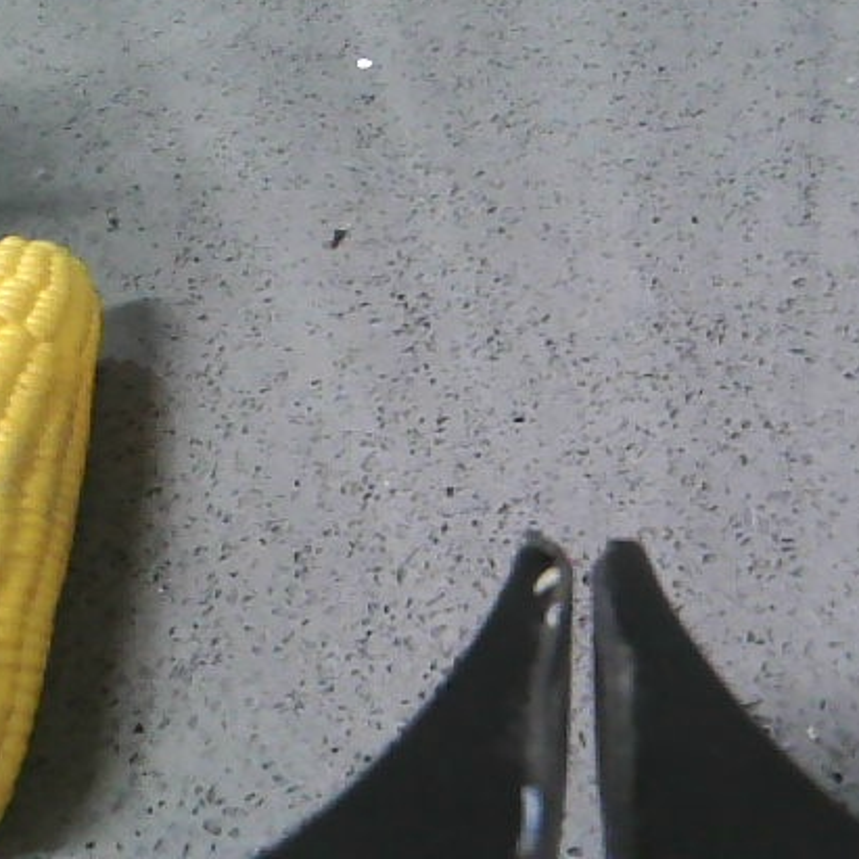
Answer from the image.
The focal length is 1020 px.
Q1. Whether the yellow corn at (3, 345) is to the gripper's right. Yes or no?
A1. no

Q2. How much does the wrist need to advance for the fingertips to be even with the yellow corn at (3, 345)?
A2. 133 millimeters.

